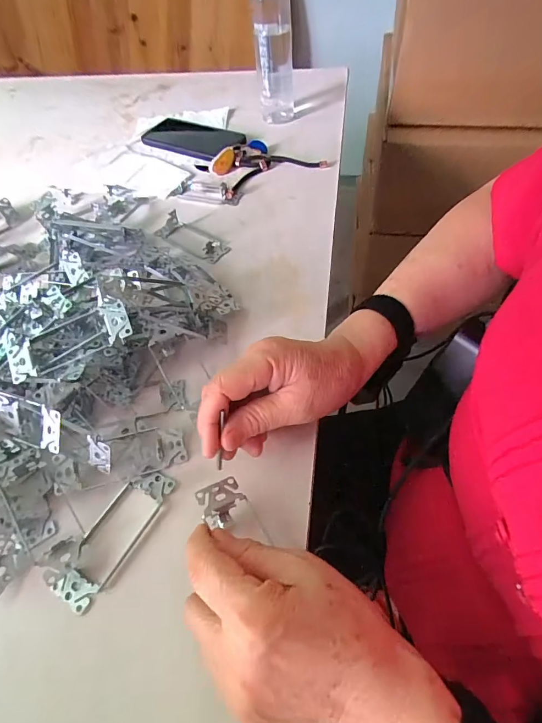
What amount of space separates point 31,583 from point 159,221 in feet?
1.368

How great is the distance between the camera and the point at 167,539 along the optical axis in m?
0.304

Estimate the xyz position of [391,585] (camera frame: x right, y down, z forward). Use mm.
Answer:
(108, 201, 358)

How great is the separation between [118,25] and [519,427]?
1509mm

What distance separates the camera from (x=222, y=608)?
212mm

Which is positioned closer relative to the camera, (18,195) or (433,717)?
(433,717)

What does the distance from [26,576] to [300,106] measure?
734 millimetres

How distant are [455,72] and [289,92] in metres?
0.366

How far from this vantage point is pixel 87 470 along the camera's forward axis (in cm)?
32.4

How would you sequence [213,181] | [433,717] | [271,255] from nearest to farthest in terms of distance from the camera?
[433,717] → [271,255] → [213,181]

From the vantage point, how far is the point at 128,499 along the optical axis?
316mm

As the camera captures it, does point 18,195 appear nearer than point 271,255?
No

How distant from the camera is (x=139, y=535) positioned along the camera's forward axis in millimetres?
303

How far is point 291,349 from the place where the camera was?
0.966 feet

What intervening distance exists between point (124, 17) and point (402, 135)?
3.126ft

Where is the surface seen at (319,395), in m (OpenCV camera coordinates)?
(0.036, 0.025, 0.293)

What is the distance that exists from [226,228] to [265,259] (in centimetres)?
7.4

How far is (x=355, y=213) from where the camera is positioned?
1.211 m

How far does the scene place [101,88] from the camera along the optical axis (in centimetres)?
76.0

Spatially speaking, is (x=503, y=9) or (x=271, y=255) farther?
(x=503, y=9)

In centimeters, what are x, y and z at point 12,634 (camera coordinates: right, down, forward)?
(-17.5, 18.5, 27.0)

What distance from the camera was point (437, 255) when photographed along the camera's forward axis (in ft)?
1.139

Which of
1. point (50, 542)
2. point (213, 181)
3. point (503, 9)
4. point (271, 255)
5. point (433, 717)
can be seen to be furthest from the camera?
point (503, 9)
